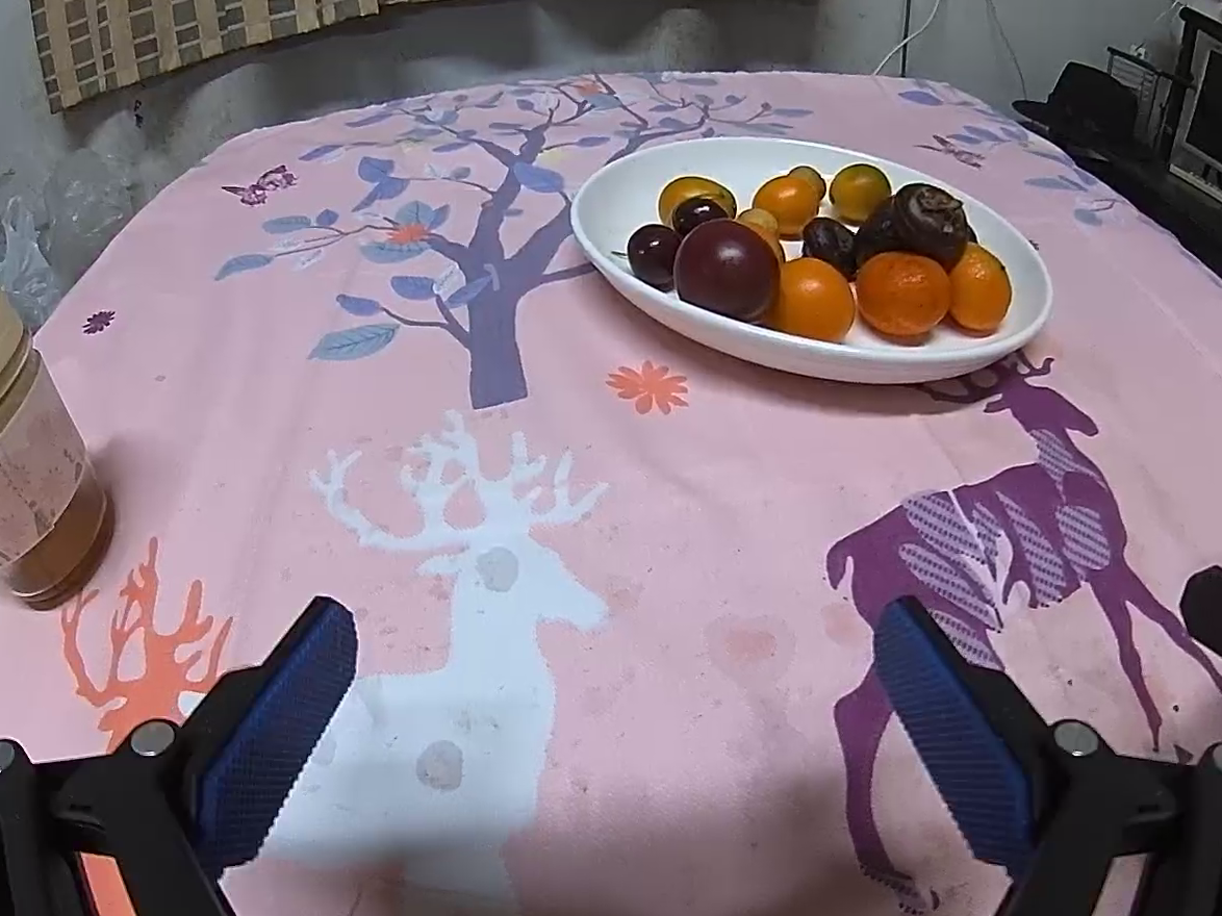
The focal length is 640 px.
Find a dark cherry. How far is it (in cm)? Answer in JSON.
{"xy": [723, 265], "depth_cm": 22.3}
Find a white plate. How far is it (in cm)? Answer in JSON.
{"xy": [613, 204], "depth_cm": 33.3}
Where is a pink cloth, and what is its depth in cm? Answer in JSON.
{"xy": [573, 829], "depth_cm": 13.4}
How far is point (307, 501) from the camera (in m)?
0.209
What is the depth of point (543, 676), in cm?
16.5
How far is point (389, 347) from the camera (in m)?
0.274
